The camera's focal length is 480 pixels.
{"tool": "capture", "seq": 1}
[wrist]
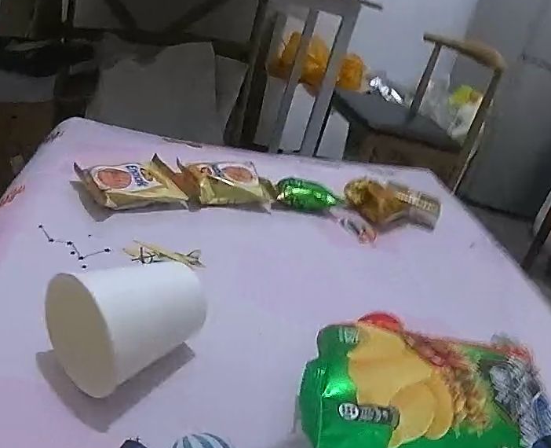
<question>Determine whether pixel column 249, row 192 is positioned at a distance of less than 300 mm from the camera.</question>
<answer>no</answer>
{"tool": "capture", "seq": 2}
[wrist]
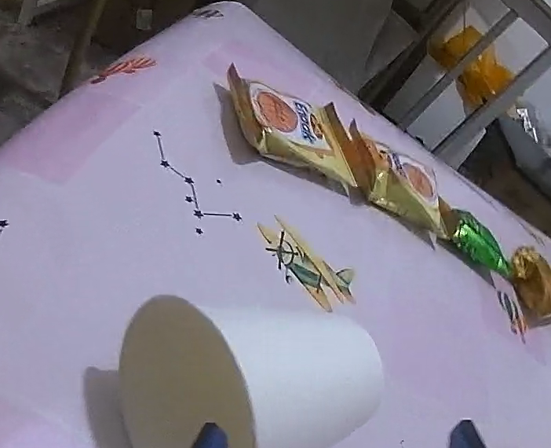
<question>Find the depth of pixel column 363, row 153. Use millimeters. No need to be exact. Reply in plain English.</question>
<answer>Depth: 390 mm.</answer>
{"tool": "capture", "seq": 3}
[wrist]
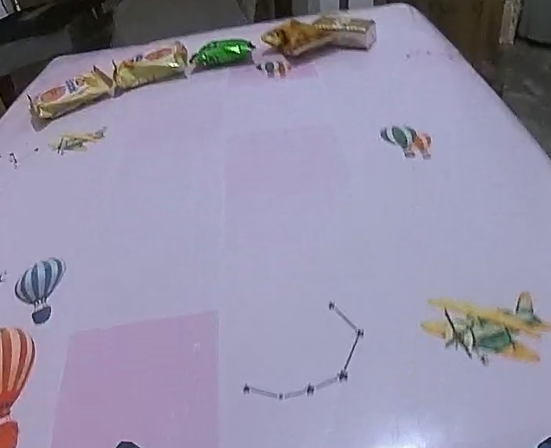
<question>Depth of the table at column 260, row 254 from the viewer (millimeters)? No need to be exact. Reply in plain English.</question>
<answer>Around 304 mm.</answer>
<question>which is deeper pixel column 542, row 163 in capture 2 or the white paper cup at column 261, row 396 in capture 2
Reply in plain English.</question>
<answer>Pixel column 542, row 163 in capture 2 is further.</answer>
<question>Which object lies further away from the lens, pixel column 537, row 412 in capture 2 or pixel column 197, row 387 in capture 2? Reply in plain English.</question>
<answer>Pixel column 537, row 412 in capture 2, by depth.</answer>
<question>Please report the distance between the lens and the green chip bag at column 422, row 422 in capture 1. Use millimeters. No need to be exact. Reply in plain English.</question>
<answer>Close to 192 mm.</answer>
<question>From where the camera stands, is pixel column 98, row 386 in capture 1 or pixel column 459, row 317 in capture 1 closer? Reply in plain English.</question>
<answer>Pixel column 98, row 386 in capture 1 is in front.</answer>
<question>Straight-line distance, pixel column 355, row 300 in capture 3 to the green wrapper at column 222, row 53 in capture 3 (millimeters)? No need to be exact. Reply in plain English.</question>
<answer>Approximately 397 mm.</answer>
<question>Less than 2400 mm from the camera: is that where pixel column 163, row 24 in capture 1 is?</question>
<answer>yes</answer>
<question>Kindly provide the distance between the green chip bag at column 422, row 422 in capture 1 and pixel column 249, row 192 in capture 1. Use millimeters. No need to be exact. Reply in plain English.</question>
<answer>Around 356 mm, point to point.</answer>
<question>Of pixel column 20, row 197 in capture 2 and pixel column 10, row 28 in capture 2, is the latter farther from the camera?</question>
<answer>yes</answer>
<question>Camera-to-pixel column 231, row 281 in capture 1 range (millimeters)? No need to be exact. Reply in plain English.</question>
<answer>Its depth is about 396 mm.</answer>
